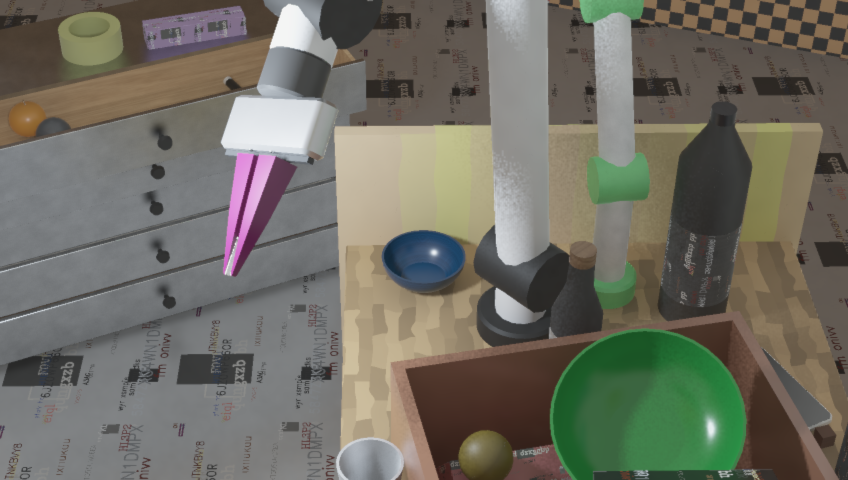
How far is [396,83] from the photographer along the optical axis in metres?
3.776

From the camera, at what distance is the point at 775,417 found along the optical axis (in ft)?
4.999

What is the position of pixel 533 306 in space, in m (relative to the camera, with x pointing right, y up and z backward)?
(0.134, -0.081, -1.755)

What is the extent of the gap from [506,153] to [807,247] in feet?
5.922

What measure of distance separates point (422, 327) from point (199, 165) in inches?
41.92

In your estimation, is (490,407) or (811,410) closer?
(490,407)

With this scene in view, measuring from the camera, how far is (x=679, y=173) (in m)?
1.734

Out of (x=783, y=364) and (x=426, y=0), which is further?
(x=426, y=0)

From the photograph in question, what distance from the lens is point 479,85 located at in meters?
3.772

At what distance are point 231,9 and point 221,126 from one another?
0.255 m

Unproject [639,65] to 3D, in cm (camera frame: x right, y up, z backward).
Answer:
(57.7, 46.7, -385.5)

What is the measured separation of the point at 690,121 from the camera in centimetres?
364.8

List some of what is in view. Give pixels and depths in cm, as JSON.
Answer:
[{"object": "cube", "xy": [824, 436], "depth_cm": 167.7}]

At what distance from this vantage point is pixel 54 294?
9.431ft

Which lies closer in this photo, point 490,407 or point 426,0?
point 490,407

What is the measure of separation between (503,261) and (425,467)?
1.274 ft

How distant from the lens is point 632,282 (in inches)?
73.51

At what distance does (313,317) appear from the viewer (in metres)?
3.055
